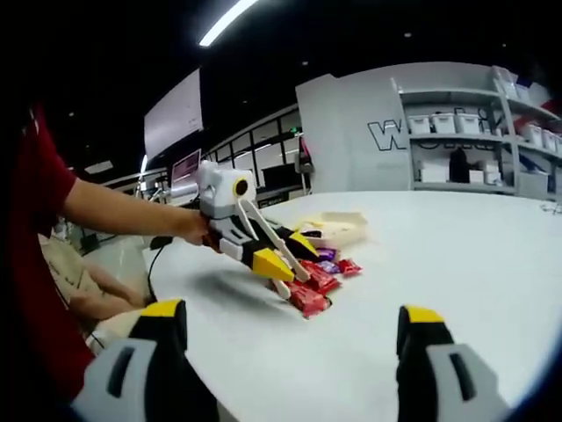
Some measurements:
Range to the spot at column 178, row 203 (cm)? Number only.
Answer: 75.6
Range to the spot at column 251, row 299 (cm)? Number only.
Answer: 22.9
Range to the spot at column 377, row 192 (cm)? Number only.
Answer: 102.4
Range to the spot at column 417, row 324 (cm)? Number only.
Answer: 6.6
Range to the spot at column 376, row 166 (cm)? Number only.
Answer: 239.9
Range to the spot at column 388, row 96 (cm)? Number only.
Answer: 193.5
